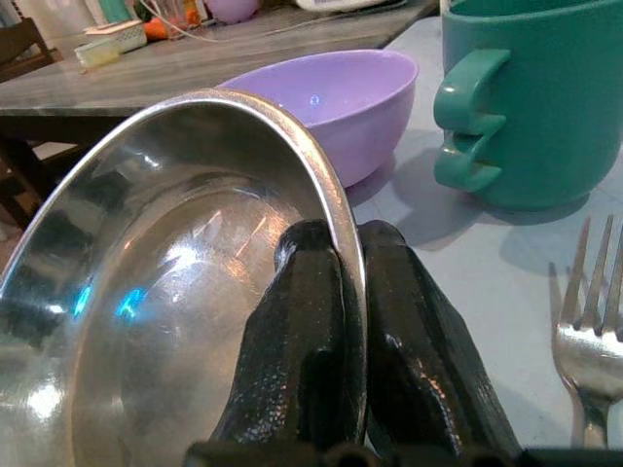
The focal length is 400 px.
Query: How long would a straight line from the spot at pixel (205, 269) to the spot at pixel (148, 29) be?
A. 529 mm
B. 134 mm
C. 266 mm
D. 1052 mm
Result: D.
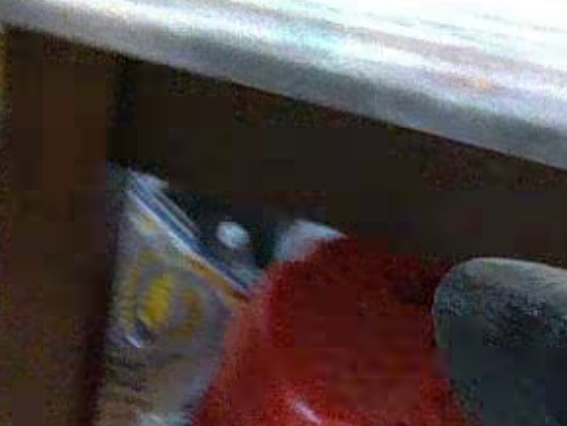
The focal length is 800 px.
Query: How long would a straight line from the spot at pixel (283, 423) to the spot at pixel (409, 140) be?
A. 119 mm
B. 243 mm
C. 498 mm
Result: B.
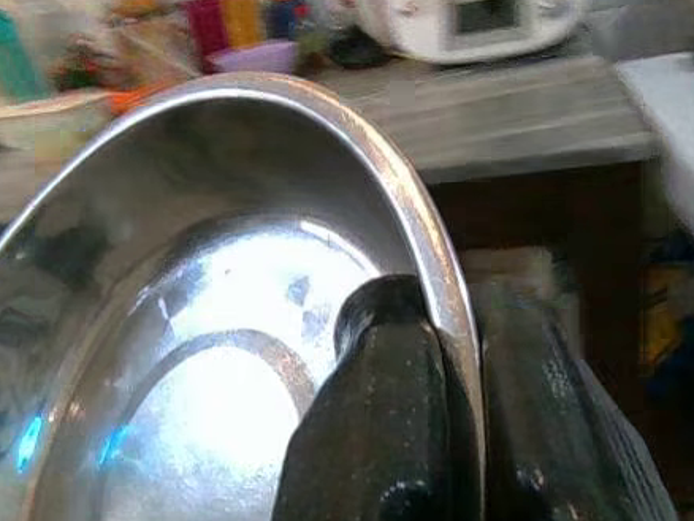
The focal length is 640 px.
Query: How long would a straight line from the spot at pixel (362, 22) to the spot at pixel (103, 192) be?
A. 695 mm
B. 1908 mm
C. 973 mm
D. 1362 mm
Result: C.
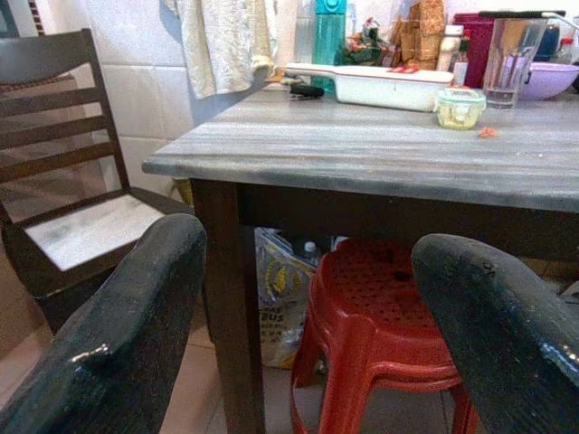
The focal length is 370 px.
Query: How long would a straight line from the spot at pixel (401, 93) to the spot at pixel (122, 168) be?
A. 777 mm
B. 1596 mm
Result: A.
